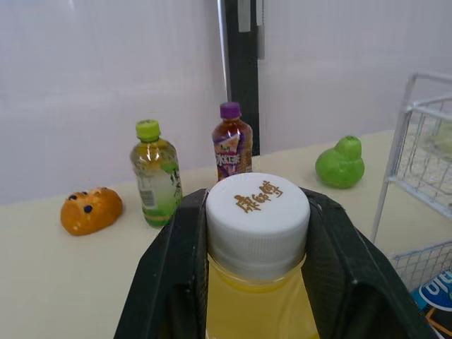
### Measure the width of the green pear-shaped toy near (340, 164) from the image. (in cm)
8.0 centimetres

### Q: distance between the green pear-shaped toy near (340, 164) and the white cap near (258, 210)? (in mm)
401 millimetres

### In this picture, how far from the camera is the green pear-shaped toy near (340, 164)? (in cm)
43.9 centimetres

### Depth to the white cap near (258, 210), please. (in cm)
7.7 centimetres

